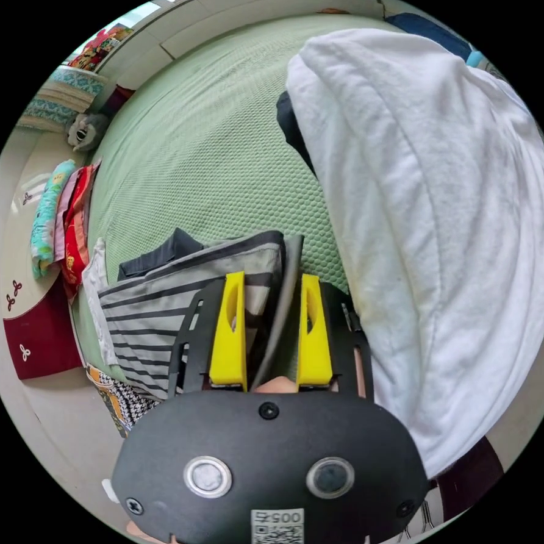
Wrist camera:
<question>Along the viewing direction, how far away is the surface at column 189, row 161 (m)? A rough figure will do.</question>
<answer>0.24</answer>
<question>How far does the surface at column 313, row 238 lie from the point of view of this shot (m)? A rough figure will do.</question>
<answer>0.18</answer>
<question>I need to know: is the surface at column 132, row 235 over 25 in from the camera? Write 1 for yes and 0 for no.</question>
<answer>0</answer>
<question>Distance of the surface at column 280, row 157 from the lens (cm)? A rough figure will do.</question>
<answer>19</answer>
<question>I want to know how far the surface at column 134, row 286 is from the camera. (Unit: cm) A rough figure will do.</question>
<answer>25</answer>
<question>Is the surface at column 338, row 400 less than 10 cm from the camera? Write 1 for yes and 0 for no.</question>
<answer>1</answer>
